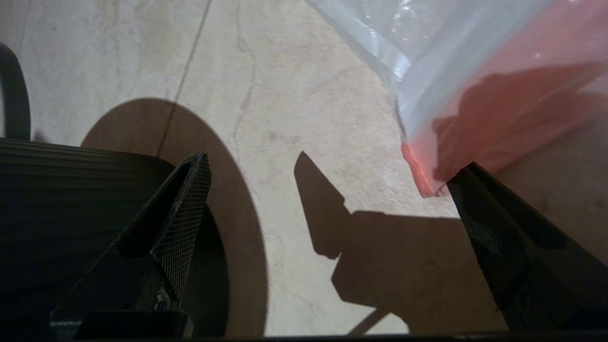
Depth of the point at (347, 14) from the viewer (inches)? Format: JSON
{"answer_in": 7.0}
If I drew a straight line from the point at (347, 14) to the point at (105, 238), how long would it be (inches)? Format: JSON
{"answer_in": 7.1}
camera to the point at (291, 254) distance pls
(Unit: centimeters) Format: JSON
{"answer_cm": 19.4}
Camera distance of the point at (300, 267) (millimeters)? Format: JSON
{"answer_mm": 191}
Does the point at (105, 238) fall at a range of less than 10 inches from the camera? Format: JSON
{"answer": true}
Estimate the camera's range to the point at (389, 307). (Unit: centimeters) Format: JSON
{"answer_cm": 16.5}
